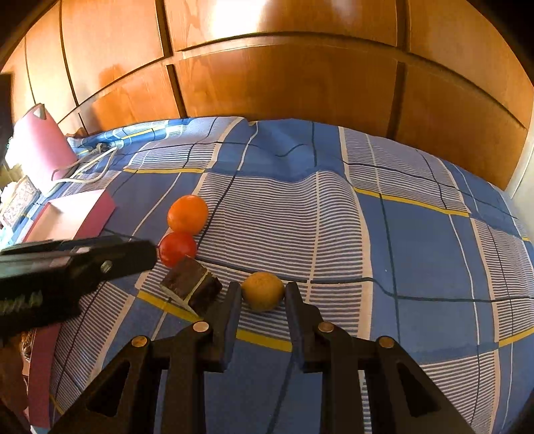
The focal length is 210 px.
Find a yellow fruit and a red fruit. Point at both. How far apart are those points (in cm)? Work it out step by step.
Yellow fruit: at (263, 290), depth ≈ 11.8 cm
Red fruit: at (177, 248), depth ≈ 14.4 cm
Gap across the image ≈ 6.8 cm
Depth gap = 14.4 - 11.8 = 2.6 cm
Straight-line distance = √(gap across the image² + depth gap²) = √(6.8² + 2.6²) = 7.3 cm
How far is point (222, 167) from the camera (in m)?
0.230
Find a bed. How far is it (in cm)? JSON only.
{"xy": [417, 234], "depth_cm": 15.2}
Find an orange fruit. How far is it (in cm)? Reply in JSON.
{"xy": [187, 213], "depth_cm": 15.9}
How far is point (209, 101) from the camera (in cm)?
30.9
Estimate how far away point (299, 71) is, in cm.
23.9
